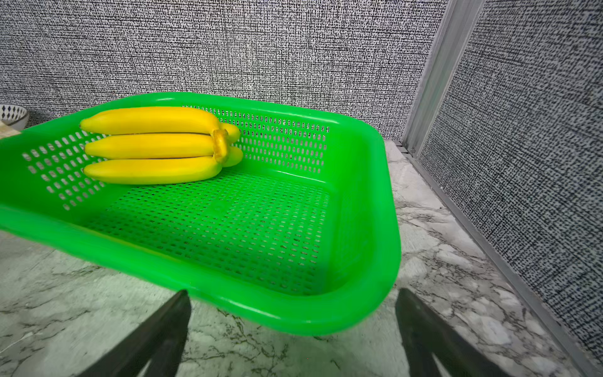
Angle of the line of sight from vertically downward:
53 degrees
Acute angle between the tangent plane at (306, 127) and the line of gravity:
1 degree
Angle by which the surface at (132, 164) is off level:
40 degrees
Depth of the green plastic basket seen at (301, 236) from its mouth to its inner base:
4.0 inches
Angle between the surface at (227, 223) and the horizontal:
1 degree
